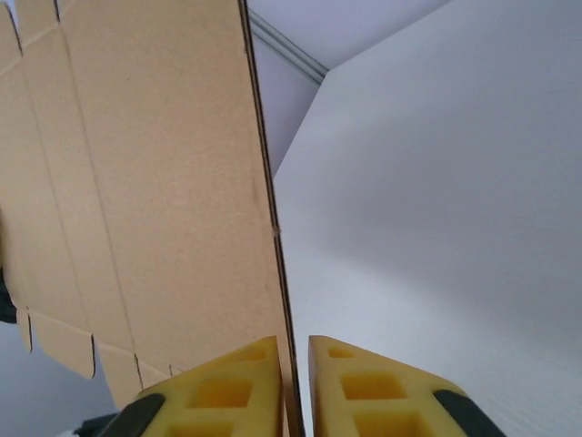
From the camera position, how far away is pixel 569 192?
24.2 centimetres

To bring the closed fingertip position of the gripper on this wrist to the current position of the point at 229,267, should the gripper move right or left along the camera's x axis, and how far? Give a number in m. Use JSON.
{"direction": "left", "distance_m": 0.020}

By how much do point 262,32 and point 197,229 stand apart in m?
0.779

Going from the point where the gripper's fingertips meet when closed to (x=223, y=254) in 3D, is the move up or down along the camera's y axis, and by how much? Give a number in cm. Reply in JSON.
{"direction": "up", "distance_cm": 2.5}

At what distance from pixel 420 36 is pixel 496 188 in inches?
13.48

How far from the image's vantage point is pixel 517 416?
205 mm

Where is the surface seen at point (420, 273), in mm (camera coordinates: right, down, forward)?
(113, 50, 315)

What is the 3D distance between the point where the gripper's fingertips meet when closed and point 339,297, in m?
0.307

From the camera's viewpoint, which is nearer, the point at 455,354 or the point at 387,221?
the point at 455,354

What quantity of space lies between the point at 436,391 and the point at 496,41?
43.1 cm

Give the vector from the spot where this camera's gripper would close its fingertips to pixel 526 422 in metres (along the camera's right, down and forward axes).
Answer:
(0.133, 0.081, 0.107)

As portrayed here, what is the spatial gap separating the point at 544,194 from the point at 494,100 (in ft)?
0.423

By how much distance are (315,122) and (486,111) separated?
420 millimetres

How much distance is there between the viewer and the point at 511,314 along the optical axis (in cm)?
23.5

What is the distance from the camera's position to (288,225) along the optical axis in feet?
1.946

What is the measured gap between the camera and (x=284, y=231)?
0.595 metres

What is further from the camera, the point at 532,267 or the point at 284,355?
the point at 532,267

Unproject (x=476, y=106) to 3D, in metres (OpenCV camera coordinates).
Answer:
(0.186, -0.112, 0.358)

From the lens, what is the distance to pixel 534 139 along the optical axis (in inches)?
11.18

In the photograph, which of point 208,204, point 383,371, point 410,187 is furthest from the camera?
point 410,187

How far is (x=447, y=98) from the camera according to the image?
0.402 m

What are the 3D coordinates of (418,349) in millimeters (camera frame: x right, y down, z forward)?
(100, 104, 281)

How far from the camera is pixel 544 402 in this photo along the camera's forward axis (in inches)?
7.81

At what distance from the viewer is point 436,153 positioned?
1.232ft

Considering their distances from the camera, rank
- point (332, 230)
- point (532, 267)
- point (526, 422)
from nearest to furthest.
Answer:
point (526, 422)
point (532, 267)
point (332, 230)

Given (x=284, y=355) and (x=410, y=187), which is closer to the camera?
(x=284, y=355)

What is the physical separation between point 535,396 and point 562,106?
217 millimetres
